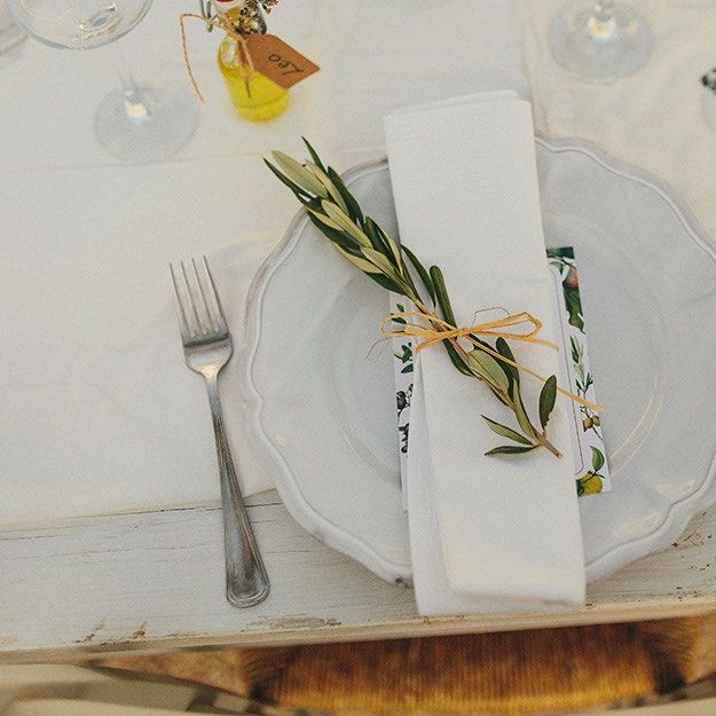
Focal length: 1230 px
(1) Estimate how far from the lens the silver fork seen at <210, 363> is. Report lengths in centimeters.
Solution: 71.6 centimeters
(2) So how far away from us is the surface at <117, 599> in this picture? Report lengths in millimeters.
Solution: 672 millimeters
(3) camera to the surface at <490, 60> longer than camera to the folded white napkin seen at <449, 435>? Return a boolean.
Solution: true
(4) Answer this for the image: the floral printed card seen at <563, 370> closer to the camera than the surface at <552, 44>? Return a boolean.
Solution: true
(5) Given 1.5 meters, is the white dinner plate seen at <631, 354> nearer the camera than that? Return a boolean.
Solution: true
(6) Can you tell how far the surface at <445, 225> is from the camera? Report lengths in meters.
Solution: 0.695 meters
